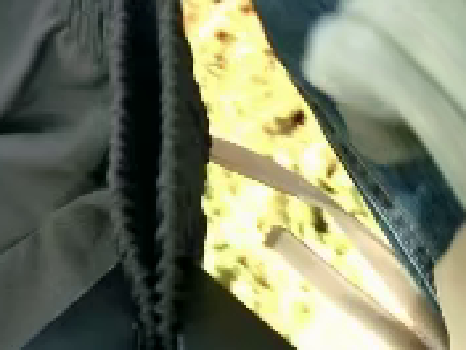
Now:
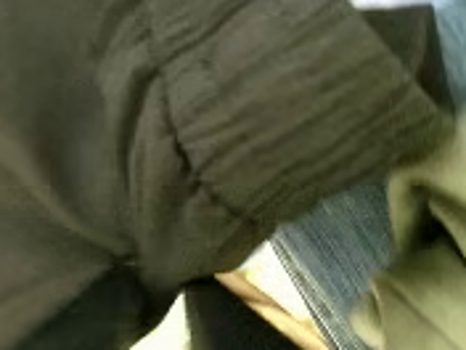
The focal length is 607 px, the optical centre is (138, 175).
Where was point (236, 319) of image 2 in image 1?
on the gripper
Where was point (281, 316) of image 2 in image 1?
[338, 202]
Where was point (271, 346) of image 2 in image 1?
on the gripper
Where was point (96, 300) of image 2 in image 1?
on the gripper
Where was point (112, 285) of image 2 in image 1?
on the gripper
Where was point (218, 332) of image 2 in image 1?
on the gripper
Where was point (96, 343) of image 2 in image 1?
on the gripper
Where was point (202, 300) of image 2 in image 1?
on the gripper
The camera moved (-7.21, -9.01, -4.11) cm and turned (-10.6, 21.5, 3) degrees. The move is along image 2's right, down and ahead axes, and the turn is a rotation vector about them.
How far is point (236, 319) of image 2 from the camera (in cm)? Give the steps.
Same point in image 1: it moves with the camera, so can't triangulate
Depth by eye ≈ 12.0 cm
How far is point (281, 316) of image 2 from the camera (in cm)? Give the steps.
Same point in image 1: (338, 202)
Lens distortion: small
With the camera's turn undone = (338, 202) rotated by (10.6, -21.5, -3) degrees = (102, 85)
Parallax in y = 85 - 316 = -231 px
Pixels from centre = 85 - 175 = -90 px
Depth = (focal length * move down - pixels from centre * move ahead) / parallax = (607 * (-9.01) - (-90) * (-4.11)) / (-231) = (-5469.07 - 369.9) / (-231) = -5838.97 / (-231) = 25.3 cm
